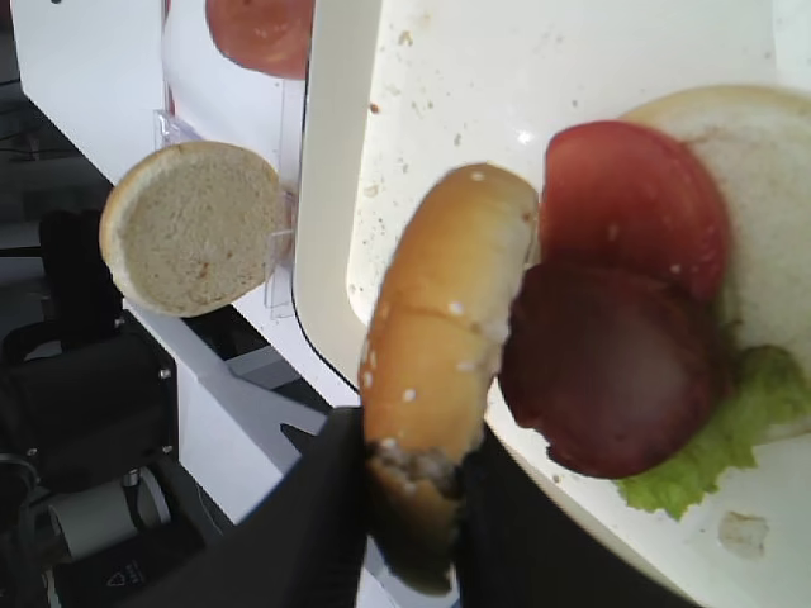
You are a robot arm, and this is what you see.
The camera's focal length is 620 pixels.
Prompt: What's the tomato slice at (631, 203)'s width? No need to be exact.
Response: In reality, the tomato slice at (631, 203) is 5 centimeters wide.

